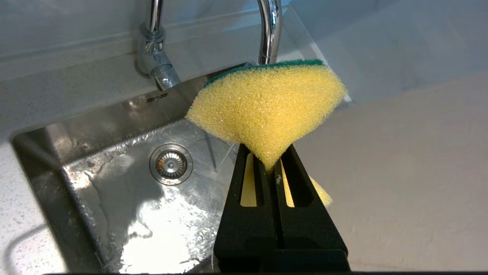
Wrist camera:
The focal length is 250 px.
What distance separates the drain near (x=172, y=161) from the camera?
650 mm

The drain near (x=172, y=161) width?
107 mm

